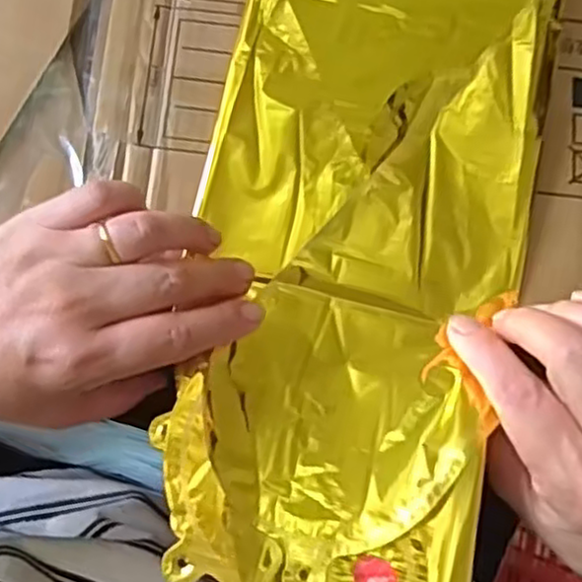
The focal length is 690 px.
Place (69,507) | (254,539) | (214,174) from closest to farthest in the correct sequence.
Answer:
(254,539) < (214,174) < (69,507)

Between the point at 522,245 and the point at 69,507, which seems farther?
the point at 69,507

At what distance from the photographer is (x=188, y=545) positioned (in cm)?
29.2

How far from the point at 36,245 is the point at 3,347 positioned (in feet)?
0.137

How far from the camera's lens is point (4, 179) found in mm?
308

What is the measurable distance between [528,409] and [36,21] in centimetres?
27.9

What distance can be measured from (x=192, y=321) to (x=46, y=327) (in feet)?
0.186

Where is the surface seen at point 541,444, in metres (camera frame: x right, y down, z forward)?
(0.090, 0.056, 0.290)

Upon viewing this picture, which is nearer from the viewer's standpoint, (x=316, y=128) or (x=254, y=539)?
(x=254, y=539)

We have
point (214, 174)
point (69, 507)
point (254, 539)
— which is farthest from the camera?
point (69, 507)

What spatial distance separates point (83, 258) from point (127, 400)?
3.36 inches

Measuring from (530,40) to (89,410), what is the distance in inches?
10.38

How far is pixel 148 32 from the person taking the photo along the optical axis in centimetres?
32.6

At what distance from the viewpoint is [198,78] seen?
328 mm

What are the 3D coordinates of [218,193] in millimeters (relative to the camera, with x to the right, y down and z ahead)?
(-35, -46, 319)

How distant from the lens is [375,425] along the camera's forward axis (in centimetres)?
30.9

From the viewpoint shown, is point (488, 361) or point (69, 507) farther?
point (69, 507)

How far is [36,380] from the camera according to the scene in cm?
25.9

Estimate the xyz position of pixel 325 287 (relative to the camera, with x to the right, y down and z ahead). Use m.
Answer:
(0.013, -0.003, 0.322)

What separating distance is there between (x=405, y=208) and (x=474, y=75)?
0.236 feet

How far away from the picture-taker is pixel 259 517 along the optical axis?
0.288m

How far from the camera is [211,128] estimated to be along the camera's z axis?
0.324m

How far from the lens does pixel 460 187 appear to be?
33.3 cm
